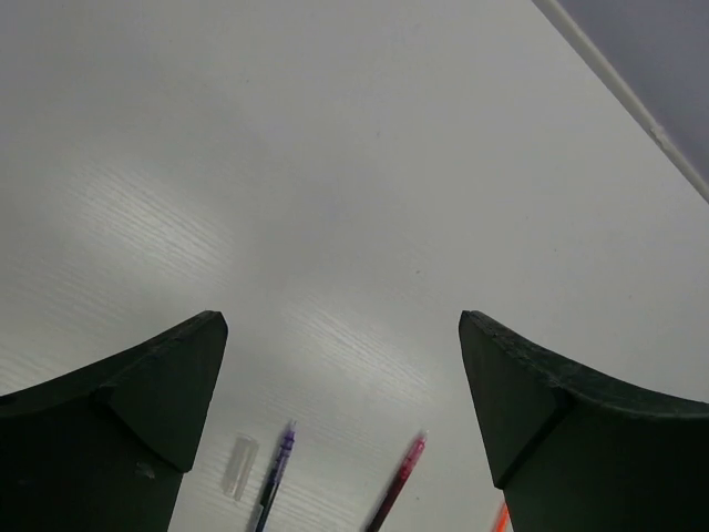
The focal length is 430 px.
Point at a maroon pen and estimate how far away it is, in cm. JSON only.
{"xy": [417, 448], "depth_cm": 38.5}
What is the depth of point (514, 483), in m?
0.102
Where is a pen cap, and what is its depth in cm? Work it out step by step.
Location: (245, 451)
Opposite edges: (229, 495), (249, 437)
Size in the image = sqrt((249 - 229)^2 + (495 - 437)^2) = 61 px
Actual size: about 4.5 cm
Distance = focal length * actual size / size in the image = 430 * 4.5 / 61 = 31.7 cm
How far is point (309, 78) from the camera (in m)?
0.358
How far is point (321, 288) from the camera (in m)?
0.357
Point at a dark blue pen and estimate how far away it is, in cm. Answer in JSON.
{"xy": [274, 477], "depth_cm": 33.5}
